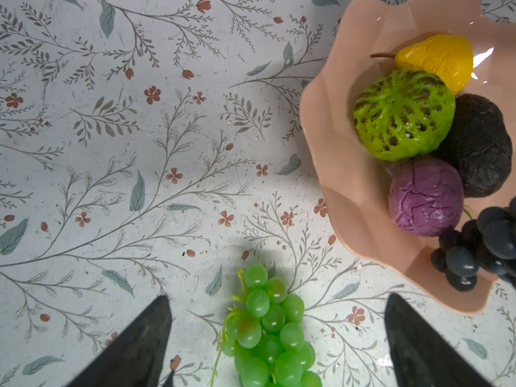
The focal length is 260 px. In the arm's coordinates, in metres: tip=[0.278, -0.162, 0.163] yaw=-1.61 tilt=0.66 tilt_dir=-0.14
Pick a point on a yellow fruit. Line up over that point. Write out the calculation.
Yellow fruit: pixel (442, 55)
Going straight down, the gripper lands at: (261, 253)
Gap right in the image ~ 0.149 m
Gap up in the image ~ 0.154 m
Image right, in the arm's axes = (cos(yaw), sin(yaw)) = (cos(-1.61), sin(-1.61)) = (-0.039, -0.999)
Image up, in the arm's axes = (-sin(yaw), cos(yaw)) = (0.999, -0.039)
Move = gap right * image right + gap up * image up = 0.149 * (-0.039, -0.999) + 0.154 * (0.999, -0.039) = (0.148, -0.155) m
Target = tip + move = (0.278, -0.162) + (0.148, -0.155) = (0.426, -0.317) m
Distance to move = sqrt(0.148**2 + (-0.155)**2) = 0.214 m
Lined up before moving (within 0.02 m)? 0.214 >= 0.02, so no
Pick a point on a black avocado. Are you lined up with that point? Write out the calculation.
Black avocado: pixel (475, 146)
Going straight down, the gripper lands at: (261, 253)
Gap right in the image ~ 0.172 m
Gap up in the image ~ 0.082 m
Image right, in the arm's axes = (cos(yaw), sin(yaw)) = (cos(-1.61), sin(-1.61)) = (-0.039, -0.999)
Image up, in the arm's axes = (-sin(yaw), cos(yaw)) = (0.999, -0.039)
Move = gap right * image right + gap up * image up = 0.172 * (-0.039, -0.999) + 0.082 * (0.999, -0.039) = (0.075, -0.175) m
Target = tip + move = (0.278, -0.162) + (0.075, -0.175) = (0.353, -0.337) m
Distance to move = sqrt(0.075**2 + (-0.175)**2) = 0.190 m
Lined up (within 0.02 m)? 0.190 >= 0.02, so no
